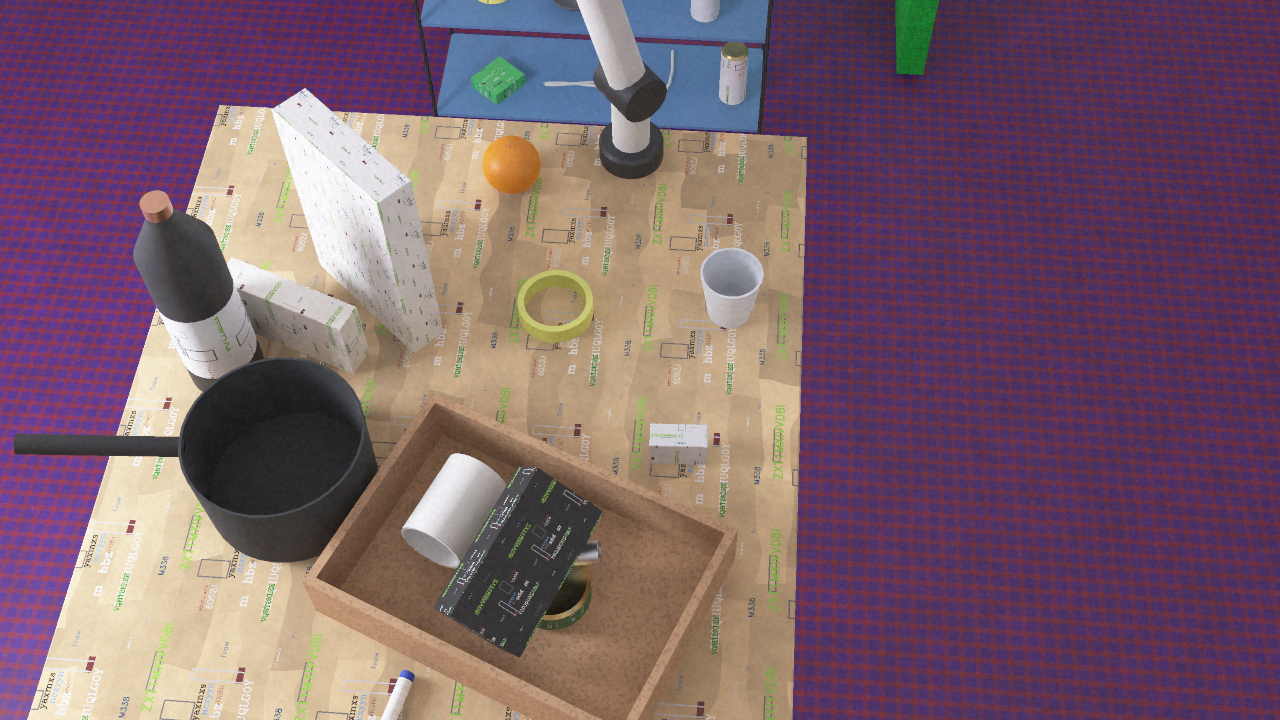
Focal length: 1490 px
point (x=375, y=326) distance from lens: 1.82 meters.
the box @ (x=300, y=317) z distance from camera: 1.72 meters.
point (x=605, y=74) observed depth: 1.81 meters.
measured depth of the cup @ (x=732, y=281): 1.82 meters.
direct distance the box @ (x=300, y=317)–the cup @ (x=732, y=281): 0.52 meters.
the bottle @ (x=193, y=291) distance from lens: 1.59 meters.
